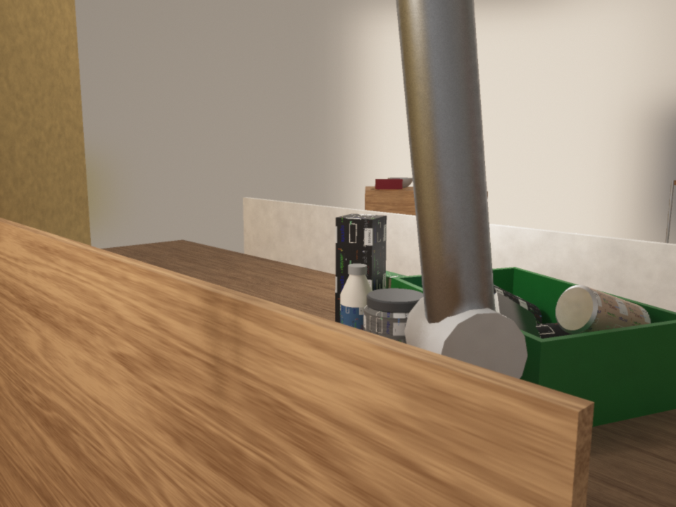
Between the can at pixel (596,311) and the surface at (382,395), what's closest to the camera? Answer in JSON. Answer: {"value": "surface at (382,395)"}
Where along the depth axis is the surface at (608,384), counting from the camera? In inches, please. Answer in JSON. Answer: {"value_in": 29.8}
If you stretched a string from the can at pixel (596,311) straight to the surface at (608,384), how long would it be? In inches, please. Answer in JSON. Answer: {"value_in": 3.6}
Can you tell how far the surface at (175,315) is from the camera? In inches, please. Answer in JSON. Answer: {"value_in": 28.3}
If I'm looking through this camera, how far away is the surface at (370,494)? In inches, please. Answer in JSON. Answer: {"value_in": 19.8}
Next, the distance between the surface at (164,362) and the surface at (382,395). In inches, please. Answer in JSON. Answer: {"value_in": 14.7}
